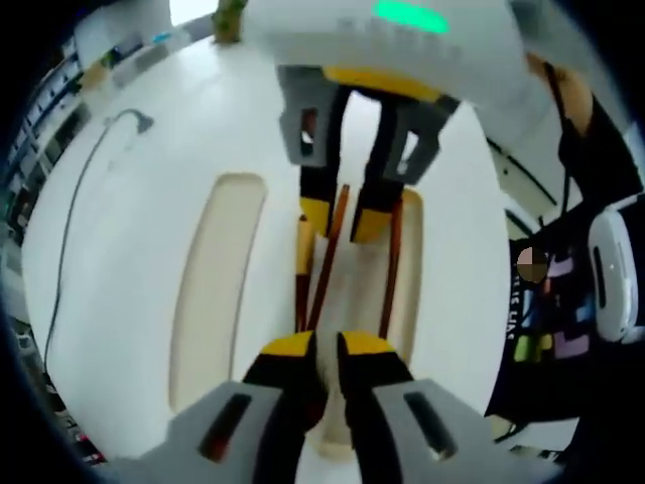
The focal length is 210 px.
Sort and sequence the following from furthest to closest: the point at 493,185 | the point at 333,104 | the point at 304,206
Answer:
the point at 493,185, the point at 304,206, the point at 333,104

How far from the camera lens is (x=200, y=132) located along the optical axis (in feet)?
0.729

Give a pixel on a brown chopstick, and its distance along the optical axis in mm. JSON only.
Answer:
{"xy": [324, 272], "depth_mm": 164}

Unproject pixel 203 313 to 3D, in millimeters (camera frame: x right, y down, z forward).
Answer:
(-100, 59, 141)

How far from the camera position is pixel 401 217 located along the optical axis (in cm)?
18.8

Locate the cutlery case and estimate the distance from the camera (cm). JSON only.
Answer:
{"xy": [215, 287], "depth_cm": 15.1}

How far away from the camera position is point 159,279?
144 mm

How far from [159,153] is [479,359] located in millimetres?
455

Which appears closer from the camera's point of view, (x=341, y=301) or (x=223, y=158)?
(x=341, y=301)

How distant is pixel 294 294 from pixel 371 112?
0.277 m

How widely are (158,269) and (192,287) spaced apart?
0.150 feet

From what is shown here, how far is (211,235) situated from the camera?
168 millimetres

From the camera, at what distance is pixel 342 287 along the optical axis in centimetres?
16.4

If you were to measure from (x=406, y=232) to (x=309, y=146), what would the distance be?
12.4 centimetres

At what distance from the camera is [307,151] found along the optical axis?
0.355ft

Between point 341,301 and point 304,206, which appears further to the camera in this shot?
point 341,301

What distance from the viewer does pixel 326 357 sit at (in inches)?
5.52

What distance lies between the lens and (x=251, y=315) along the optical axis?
14.7 centimetres

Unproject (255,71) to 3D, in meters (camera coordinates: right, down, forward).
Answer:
(-0.152, -0.350, 0.317)

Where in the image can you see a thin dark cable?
(69, 219)
